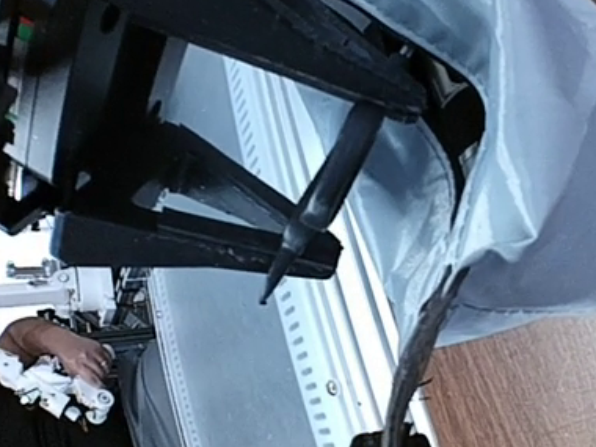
estimated 3D distance, point [501, 388] to point [190, 178] (cm) ... 15.7
camera range gap point [272, 217] over point [118, 223] (cm) ... 2.7
point [523, 402] range from camera (cm) ... 20.5
measured distance point [523, 402] to point [325, 322] (cm) ... 15.3
point [325, 322] camera distance (cm) ... 33.7
3D dist point [226, 96] to point [118, 223] (cm) ... 36.5
point [226, 96] camera distance (cm) ... 47.7
range to point [501, 388] (cm) ... 21.6
